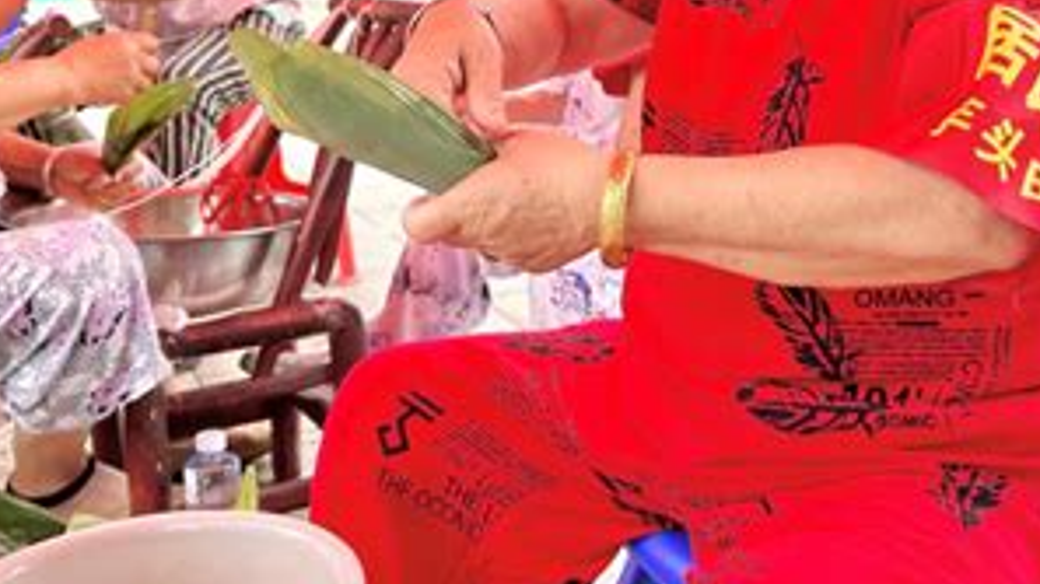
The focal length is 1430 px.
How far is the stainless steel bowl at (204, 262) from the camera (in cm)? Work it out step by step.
Opposite edges: (126, 228), (298, 228)
Real size ~ 28.2 cm
Size in the image = 298 - 126 = 172 px
Distance = focal length * real size / size in the image = 1430 * 28.2 / 172 = 234.5 cm
